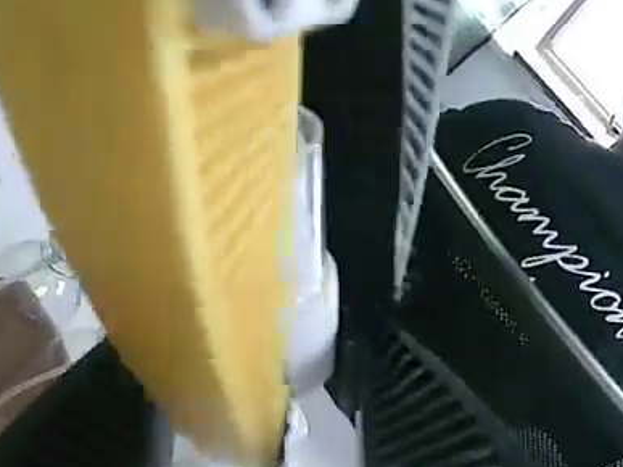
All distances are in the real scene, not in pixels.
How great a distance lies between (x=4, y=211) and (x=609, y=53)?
1.873m

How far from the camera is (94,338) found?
41.8 centimetres

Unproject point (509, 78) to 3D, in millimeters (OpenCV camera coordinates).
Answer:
(537, -421, 1951)

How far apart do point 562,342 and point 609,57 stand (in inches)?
64.89

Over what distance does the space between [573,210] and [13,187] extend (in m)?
0.590

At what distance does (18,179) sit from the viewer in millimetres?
456

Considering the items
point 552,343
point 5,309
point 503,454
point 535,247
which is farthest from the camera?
point 535,247

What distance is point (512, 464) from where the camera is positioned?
0.297 ft

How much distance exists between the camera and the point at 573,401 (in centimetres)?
53.5

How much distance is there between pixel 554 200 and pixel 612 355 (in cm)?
17.6

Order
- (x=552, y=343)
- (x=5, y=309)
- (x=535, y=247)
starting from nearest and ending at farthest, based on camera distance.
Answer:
1. (x=5, y=309)
2. (x=552, y=343)
3. (x=535, y=247)

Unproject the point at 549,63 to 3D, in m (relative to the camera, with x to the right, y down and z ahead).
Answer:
(0.665, -0.474, 2.008)

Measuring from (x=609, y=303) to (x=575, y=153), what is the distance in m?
0.179

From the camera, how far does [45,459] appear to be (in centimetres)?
9.3

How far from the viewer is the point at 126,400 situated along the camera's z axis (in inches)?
4.11

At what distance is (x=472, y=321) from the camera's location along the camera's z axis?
58.2 cm

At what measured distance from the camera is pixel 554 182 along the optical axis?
81.6 centimetres

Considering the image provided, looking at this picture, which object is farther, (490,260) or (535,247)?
(535,247)

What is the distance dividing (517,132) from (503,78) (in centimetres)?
116.3

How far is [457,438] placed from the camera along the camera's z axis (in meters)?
0.093

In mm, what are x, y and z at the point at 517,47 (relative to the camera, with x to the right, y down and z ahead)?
(576, -520, 2009)

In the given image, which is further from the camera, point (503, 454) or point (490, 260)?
point (490, 260)
